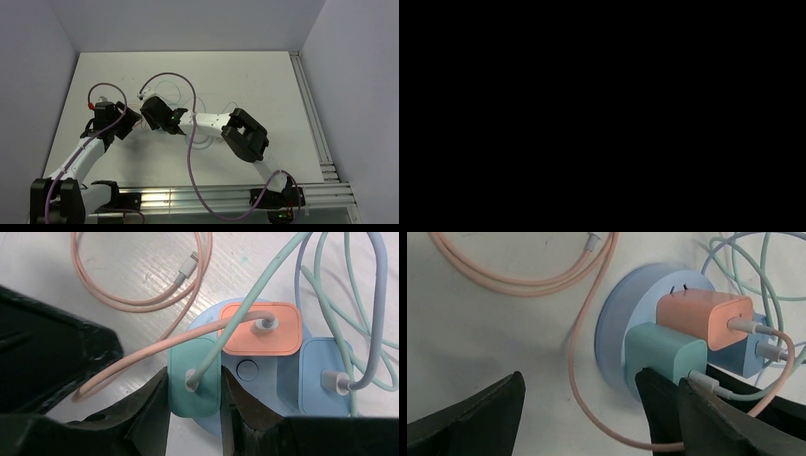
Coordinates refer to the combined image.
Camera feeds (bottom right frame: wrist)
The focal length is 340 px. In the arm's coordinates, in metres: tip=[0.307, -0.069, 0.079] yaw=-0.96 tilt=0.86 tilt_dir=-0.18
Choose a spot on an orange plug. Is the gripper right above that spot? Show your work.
Orange plug: at (701, 319)
Going straight down, the gripper lands at: (529, 344)
Gap right in the image ~ 0.072 m
Gap up in the image ~ 0.017 m
Image right, in the arm's axes = (cos(yaw), sin(yaw)) = (cos(-0.96), sin(-0.96)) = (0.574, -0.819)
Image up, in the arm's axes = (-sin(yaw), cos(yaw)) = (0.819, 0.574)
Move = gap right * image right + gap up * image up = 0.072 * (0.574, -0.819) + 0.017 * (0.819, 0.574) = (0.055, -0.049) m
New position = tip + move = (0.307, -0.069) + (0.055, -0.049) = (0.362, -0.118) m
Length of the move = sqrt(0.055**2 + (-0.049)**2) = 0.074 m
Lined up (within 0.02 m)? 0.074 >= 0.02, so no
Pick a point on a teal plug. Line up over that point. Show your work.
Teal plug: at (662, 354)
Going straight down, the gripper lands at: (529, 344)
Gap right in the image ~ 0.049 m
Gap up in the image ~ 0.000 m
Image right, in the arm's axes = (cos(yaw), sin(yaw)) = (cos(-0.96), sin(-0.96)) = (0.574, -0.819)
Image up, in the arm's axes = (-sin(yaw), cos(yaw)) = (0.819, 0.574)
Move = gap right * image right + gap up * image up = 0.049 * (0.574, -0.819) + 0.000 * (0.819, 0.574) = (0.028, -0.040) m
New position = tip + move = (0.307, -0.069) + (0.028, -0.040) = (0.335, -0.109) m
Length of the move = sqrt(0.028**2 + (-0.040)**2) = 0.049 m
Lined up before moving (within 0.02 m)? 0.049 >= 0.02, so no
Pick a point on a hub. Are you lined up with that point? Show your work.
Hub: at (619, 311)
Going straight down, the gripper lands at: (529, 344)
Gap right in the image ~ 0.054 m
Gap up in the image ~ 0.015 m
Image right, in the arm's axes = (cos(yaw), sin(yaw)) = (cos(-0.96), sin(-0.96)) = (0.574, -0.819)
Image up, in the arm's axes = (-sin(yaw), cos(yaw)) = (0.819, 0.574)
Move = gap right * image right + gap up * image up = 0.054 * (0.574, -0.819) + 0.015 * (0.819, 0.574) = (0.043, -0.036) m
New position = tip + move = (0.307, -0.069) + (0.043, -0.036) = (0.350, -0.105) m
Length of the move = sqrt(0.043**2 + (-0.036)**2) = 0.056 m
Lined up (within 0.02 m)? 0.056 >= 0.02, so no
